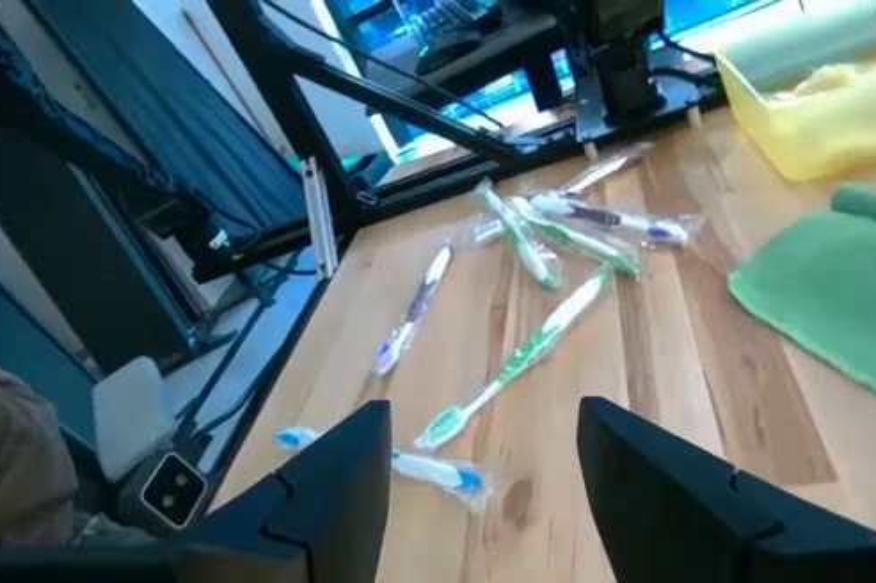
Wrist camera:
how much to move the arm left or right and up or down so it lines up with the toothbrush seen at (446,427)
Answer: left by 1 centimetre, down by 15 centimetres
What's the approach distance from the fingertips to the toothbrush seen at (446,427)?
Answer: approximately 24 centimetres
